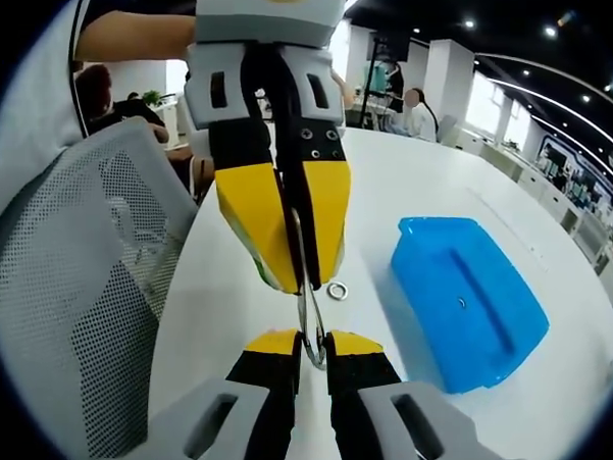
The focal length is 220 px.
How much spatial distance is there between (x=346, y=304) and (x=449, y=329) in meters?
0.09

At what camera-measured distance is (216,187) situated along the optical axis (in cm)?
6.7

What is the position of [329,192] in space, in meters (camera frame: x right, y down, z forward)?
(0.009, -0.014, 0.080)

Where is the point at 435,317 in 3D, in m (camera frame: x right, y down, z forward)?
(0.102, 0.070, 0.139)

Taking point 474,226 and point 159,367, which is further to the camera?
point 474,226

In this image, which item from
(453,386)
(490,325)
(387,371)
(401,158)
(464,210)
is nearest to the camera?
(387,371)

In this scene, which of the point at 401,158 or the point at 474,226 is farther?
the point at 401,158

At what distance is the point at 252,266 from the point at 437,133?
2482 mm

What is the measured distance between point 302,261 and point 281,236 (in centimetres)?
1.3

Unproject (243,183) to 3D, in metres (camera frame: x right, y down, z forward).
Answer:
(-0.021, -0.016, 0.069)

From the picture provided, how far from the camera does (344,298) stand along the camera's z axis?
18.2cm

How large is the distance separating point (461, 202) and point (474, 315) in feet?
0.94

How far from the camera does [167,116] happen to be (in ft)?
7.73

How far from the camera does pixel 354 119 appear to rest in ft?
6.92

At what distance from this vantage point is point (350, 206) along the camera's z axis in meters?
0.30

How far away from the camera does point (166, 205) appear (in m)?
0.23

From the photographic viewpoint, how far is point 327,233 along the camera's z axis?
3.08 inches

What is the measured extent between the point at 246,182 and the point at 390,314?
16.4 cm

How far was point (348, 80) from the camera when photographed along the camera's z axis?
10.945ft

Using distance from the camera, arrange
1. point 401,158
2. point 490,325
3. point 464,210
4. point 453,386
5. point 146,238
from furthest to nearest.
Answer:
point 401,158, point 464,210, point 146,238, point 490,325, point 453,386

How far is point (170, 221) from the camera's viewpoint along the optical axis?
239 mm

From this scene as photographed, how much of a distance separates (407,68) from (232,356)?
498.1cm

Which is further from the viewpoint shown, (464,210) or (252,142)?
(464,210)
